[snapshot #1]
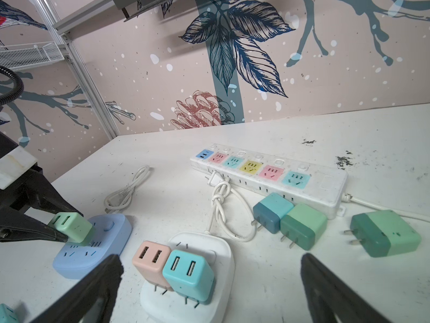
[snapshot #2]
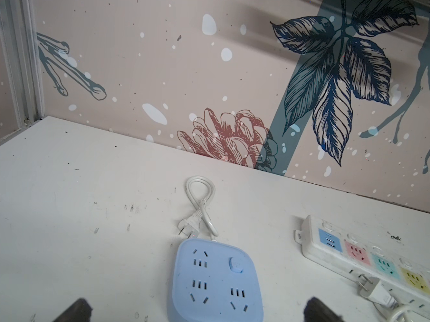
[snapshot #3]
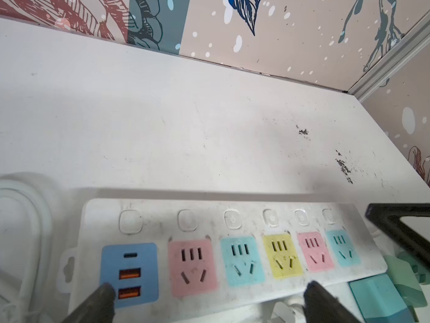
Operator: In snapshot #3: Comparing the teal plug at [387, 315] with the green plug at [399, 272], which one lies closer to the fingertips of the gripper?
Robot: teal plug
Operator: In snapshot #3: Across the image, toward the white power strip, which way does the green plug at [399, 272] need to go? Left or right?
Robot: left
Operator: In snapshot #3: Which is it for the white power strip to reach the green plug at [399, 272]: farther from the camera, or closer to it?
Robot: farther
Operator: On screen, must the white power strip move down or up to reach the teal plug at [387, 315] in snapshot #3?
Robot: down
